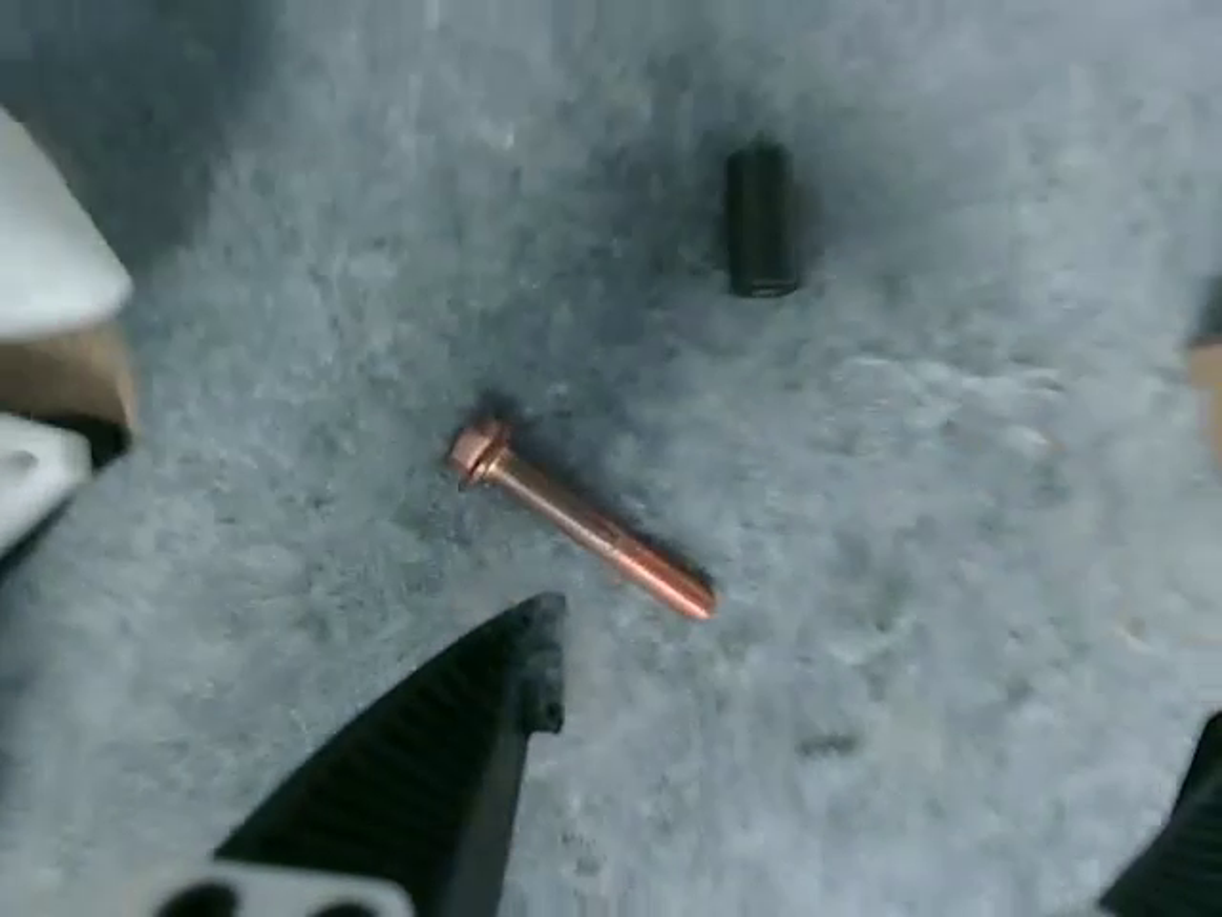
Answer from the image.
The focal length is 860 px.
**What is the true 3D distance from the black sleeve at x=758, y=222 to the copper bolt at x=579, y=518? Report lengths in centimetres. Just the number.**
8

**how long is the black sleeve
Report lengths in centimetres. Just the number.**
4

